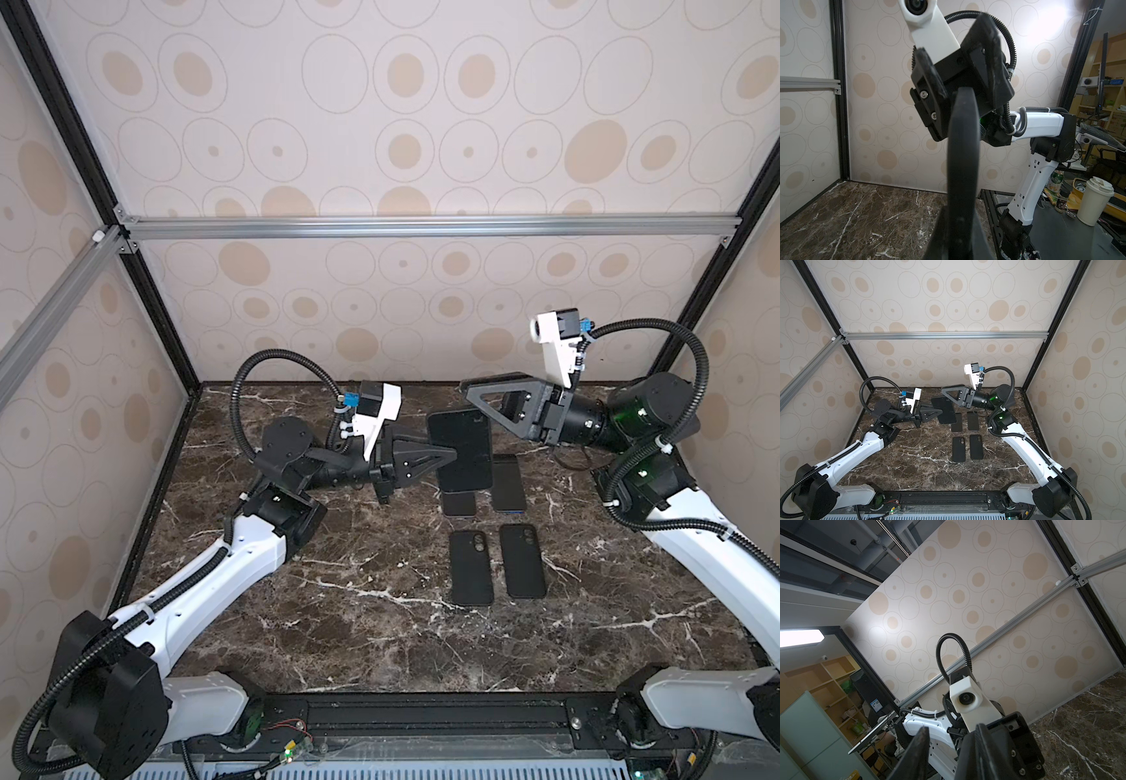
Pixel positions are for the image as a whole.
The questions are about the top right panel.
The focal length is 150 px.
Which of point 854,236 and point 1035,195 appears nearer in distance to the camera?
point 1035,195

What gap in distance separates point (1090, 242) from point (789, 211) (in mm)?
1147

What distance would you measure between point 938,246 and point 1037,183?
1.404 feet

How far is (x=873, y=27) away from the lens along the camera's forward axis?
2.040 feet

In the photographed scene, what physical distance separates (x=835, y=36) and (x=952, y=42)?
2.374 ft

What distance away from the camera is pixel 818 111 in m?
0.599

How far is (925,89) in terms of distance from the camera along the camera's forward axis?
0.134 meters

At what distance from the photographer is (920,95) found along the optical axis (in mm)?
138

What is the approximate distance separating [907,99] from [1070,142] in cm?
62.6

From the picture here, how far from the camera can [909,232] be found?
511 mm

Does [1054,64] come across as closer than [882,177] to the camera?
Yes

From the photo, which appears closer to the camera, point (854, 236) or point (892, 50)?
point (854, 236)

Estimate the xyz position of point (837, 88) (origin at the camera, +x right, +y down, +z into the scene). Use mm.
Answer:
(-501, -171, 645)

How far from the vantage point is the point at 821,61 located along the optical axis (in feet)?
1.914

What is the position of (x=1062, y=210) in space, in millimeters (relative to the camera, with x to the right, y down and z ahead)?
(544, 370, 702)

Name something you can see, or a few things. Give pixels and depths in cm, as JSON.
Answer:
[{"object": "phone", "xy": [1118, 203], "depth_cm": 94.1}]

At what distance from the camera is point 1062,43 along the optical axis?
61.1 centimetres

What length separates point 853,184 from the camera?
27.52 inches
